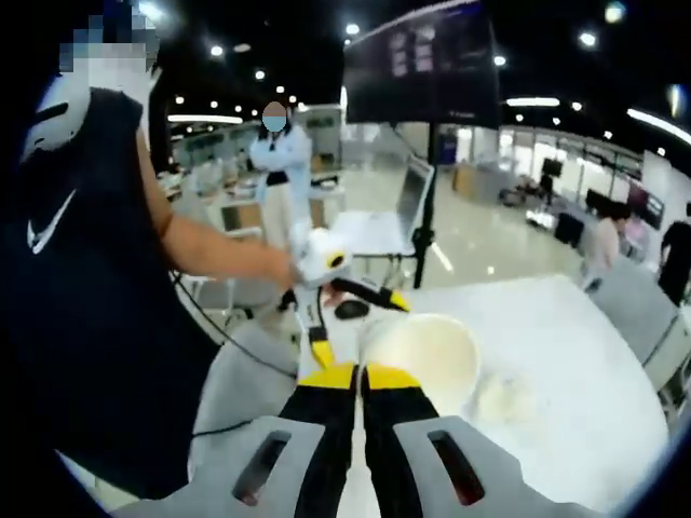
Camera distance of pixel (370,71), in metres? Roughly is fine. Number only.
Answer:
0.5
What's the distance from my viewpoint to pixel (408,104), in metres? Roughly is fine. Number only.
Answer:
0.5
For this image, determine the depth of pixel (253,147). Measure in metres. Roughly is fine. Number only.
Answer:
1.5
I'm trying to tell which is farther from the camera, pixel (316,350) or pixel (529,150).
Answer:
pixel (529,150)
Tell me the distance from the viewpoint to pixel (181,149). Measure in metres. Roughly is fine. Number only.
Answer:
4.3
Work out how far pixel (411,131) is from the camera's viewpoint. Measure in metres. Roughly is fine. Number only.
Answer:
5.3
